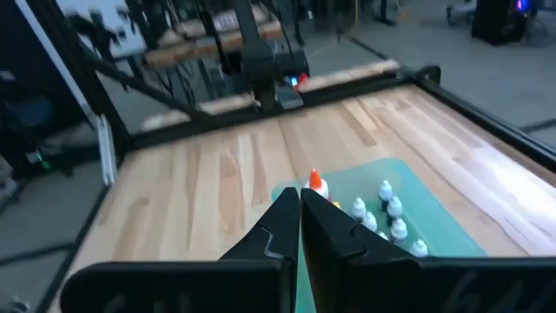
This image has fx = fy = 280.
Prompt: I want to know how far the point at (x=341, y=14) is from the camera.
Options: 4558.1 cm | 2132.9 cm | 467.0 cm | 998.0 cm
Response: 467.0 cm

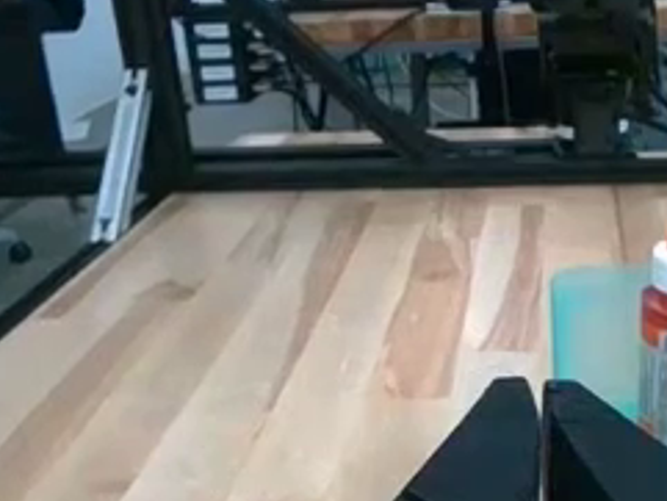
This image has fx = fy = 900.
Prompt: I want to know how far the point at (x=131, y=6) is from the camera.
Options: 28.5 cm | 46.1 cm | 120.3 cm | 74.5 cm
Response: 74.5 cm

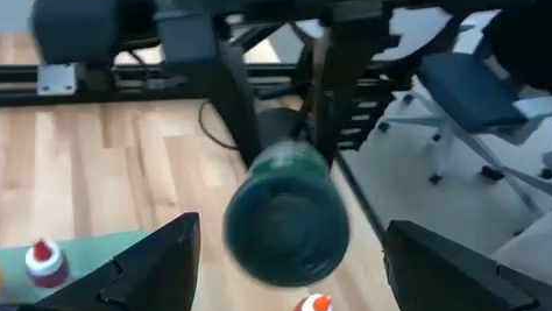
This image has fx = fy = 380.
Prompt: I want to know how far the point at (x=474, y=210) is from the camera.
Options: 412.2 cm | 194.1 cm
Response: 194.1 cm

